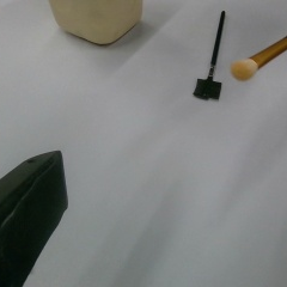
true width of the tuft at column 244, row 68 (cm) = 1.3
